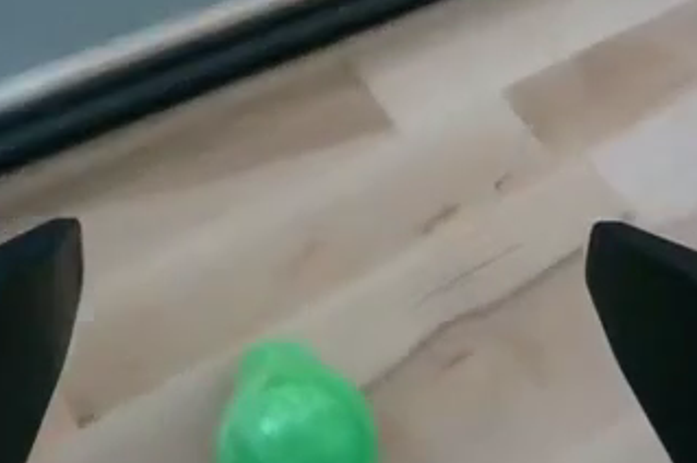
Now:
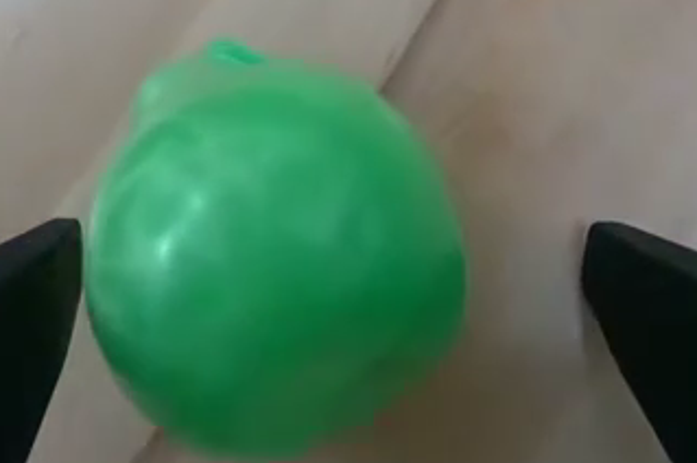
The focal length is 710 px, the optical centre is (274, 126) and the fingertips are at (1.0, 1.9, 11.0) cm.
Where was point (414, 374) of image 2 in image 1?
out of view
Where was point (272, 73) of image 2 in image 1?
[323, 368]
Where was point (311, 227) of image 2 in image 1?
[327, 446]
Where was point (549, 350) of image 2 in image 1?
out of view
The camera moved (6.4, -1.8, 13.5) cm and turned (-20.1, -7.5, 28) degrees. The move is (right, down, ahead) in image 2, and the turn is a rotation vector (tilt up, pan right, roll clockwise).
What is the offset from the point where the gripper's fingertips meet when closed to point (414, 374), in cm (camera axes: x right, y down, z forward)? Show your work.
Match in image 1: out of view, so can't triangulate
Depth by eye ≈ 9.2 cm
Right of the camera = (x − centre x) × depth ÷ focal length = (414 − 274) × 9.2 ÷ 710 = 1.8 cm
Down from the camera = (y − centre y) × depth ÷ focal length = (374 − 126) × 9.2 ÷ 710 = 3.2 cm
Offset = (right, down, depth) − fingertips = (1.8, 3.2, 9.2) − (1.0, 1.9, 11.0) = (0.8, 1.3, -1.8) cm
Between the fingers? yes
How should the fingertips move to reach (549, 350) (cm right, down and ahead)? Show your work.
Match in image 1: out of view, so can't triangulate
Depth by eye ≈ 11.4 cm
Right of the camera = (x − centre x) × depth ÷ focal length = (549 − 274) × 11.4 ÷ 710 = 4.4 cm
Down from the camera = (y − centre y) × depth ÷ focal length = (350 − 126) × 11.4 ÷ 710 = 3.6 cm
Offset = (right, down, depth) − fingertips = (4.4, 3.6, 11.4) − (1.0, 1.9, 11.0) = (3.4, 1.7, 0.4) cm
Between the fingers? maybe
